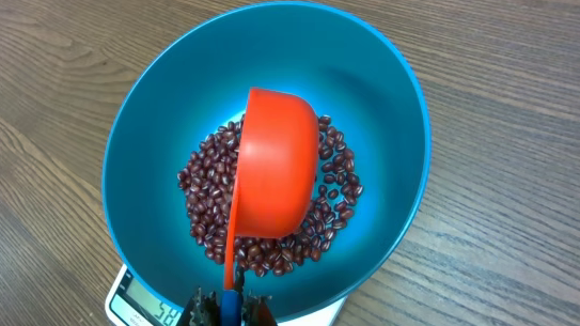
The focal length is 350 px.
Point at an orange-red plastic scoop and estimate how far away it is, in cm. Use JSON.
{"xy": [278, 145], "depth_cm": 13.9}
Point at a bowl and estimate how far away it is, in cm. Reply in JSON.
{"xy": [295, 48], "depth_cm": 20.6}
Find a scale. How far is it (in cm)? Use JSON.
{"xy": [140, 313], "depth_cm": 26.0}
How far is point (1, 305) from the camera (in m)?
0.331
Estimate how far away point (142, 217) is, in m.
0.209
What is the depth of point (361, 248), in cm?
18.5
